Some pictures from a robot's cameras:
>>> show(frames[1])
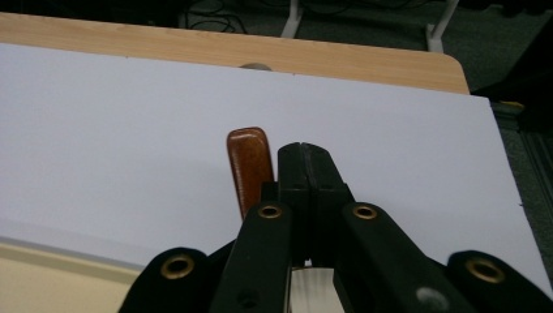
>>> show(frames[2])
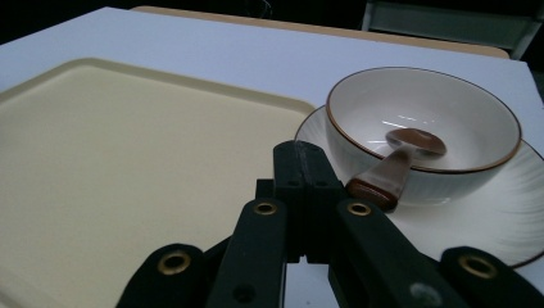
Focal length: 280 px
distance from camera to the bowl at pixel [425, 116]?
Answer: 21.9 cm.
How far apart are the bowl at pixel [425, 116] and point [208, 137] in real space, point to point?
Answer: 19.3 cm.
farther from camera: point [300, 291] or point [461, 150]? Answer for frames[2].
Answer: Point [461, 150].
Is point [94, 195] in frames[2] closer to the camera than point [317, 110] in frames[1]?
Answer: Yes.
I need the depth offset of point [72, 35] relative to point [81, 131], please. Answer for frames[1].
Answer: 12.8 cm.
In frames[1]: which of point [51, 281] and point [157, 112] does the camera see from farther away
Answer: Point [157, 112].
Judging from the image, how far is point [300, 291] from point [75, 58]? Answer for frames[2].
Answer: 47.5 cm.
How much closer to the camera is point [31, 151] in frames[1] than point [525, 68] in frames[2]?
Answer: 10.7 cm.
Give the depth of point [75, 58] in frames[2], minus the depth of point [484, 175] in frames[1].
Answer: 19.9 cm.
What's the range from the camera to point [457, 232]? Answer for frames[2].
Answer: 18.9 cm.
